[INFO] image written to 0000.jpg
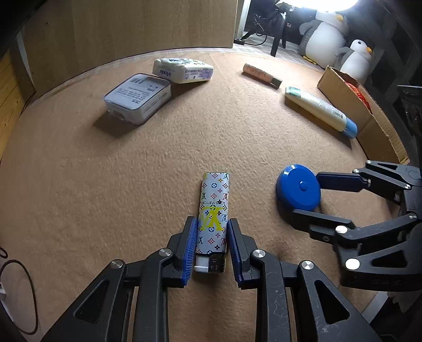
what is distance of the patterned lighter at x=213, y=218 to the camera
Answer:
About 4.9 in.
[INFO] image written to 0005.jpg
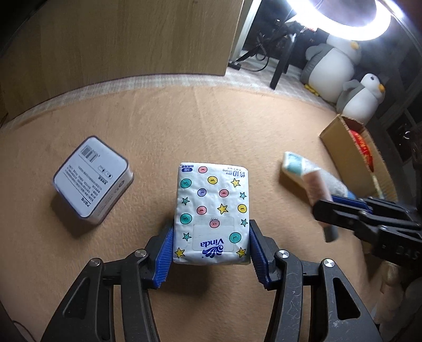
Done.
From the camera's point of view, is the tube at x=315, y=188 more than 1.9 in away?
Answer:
Yes.
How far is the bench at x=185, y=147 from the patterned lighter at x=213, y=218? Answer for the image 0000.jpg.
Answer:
About 3.2 in.
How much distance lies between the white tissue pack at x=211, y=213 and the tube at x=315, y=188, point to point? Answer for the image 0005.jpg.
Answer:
About 3.2 in.
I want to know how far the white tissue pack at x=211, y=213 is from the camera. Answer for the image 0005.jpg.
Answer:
About 4.2 in.
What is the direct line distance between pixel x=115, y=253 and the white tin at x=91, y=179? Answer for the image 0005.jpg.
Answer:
About 2.9 in.
